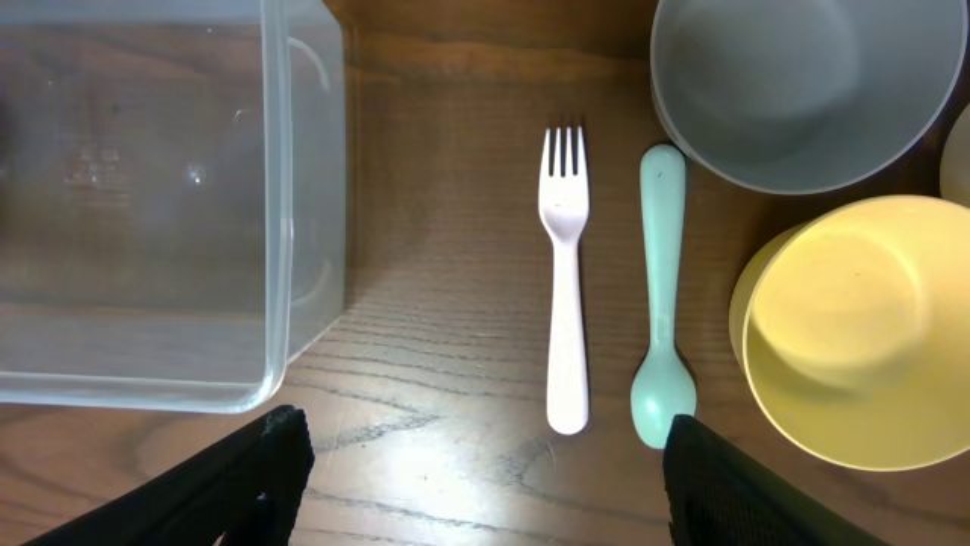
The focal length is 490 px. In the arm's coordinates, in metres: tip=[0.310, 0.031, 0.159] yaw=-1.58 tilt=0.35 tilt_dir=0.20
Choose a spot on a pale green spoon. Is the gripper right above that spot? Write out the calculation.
Pale green spoon: pixel (661, 393)
Spot straight below the gripper: (505, 308)
Offset right in the picture: about 0.083 m
Offset up in the picture: about -0.043 m
Picture right, in the arm's axes = (cos(yaw), sin(yaw)) = (cos(-1.58), sin(-1.58)) = (-0.009, -1.000)
Picture up, in the arm's axes = (-sin(yaw), cos(yaw)) = (1.000, -0.009)
Move = offset right * picture right + offset up * picture up = 0.083 * (-0.009, -1.000) + (-0.043) * (1.000, -0.009) = (-0.044, -0.083) m
Target = tip + move = (0.310, 0.031) + (-0.044, -0.083) = (0.266, -0.052) m
Length of the move = sqrt((-0.044)^2 + (-0.083)^2) = 0.094 m
Lined up (within 0.02 m)? 0.094 >= 0.02, so no
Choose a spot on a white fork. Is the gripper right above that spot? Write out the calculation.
White fork: pixel (564, 187)
Spot straight below the gripper: (505, 308)
Offset right in the picture: about 0.029 m
Offset up in the picture: about 0.064 m
Picture right, in the arm's axes = (cos(yaw), sin(yaw)) = (cos(-1.58), sin(-1.58)) = (-0.009, -1.000)
Picture up, in the arm's axes = (-sin(yaw), cos(yaw)) = (1.000, -0.009)
Move = offset right * picture right + offset up * picture up = 0.029 * (-0.009, -1.000) + 0.064 * (1.000, -0.009) = (0.064, -0.030) m
Target = tip + move = (0.310, 0.031) + (0.064, -0.030) = (0.374, 0.001) m
Length of the move = sqrt(0.064^2 + (-0.030)^2) = 0.071 m
Lined up (within 0.02 m)? 0.071 >= 0.02, so no
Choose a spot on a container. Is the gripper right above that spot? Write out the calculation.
Container: pixel (173, 153)
Spot straight below the gripper: (505, 308)
Offset right in the picture: about -0.185 m
Offset up in the picture: about 0.083 m
Picture right, in the arm's axes = (cos(yaw), sin(yaw)) = (cos(-1.58), sin(-1.58)) = (-0.009, -1.000)
Picture up, in the arm's axes = (-sin(yaw), cos(yaw)) = (1.000, -0.009)
Move = offset right * picture right + offset up * picture up = -0.185 * (-0.009, -1.000) + 0.083 * (1.000, -0.009) = (0.085, 0.184) m
Target = tip + move = (0.310, 0.031) + (0.085, 0.184) = (0.395, 0.215) m
Length of the move = sqrt(0.085^2 + 0.184^2) = 0.203 m
Lined up (within 0.02 m)? 0.203 >= 0.02, so no
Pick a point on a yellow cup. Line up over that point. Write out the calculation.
Yellow cup: pixel (851, 317)
Spot straight below the gripper: (505, 308)
Offset right in the picture: about 0.178 m
Offset up in the picture: about 0.000 m
Picture right, in the arm's axes = (cos(yaw), sin(yaw)) = (cos(-1.58), sin(-1.58)) = (-0.009, -1.000)
Picture up, in the arm's axes = (-sin(yaw), cos(yaw)) = (1.000, -0.009)
Move = offset right * picture right + offset up * picture up = 0.178 * (-0.009, -1.000) + 0.000 * (1.000, -0.009) = (-0.002, -0.178) m
Target = tip + move = (0.310, 0.031) + (-0.002, -0.178) = (0.308, -0.147) m
Length of the move = sqrt((-0.002)^2 + (-0.178)^2) = 0.178 m
Already lined up (within 0.02 m)? 0.178 >= 0.02, so no
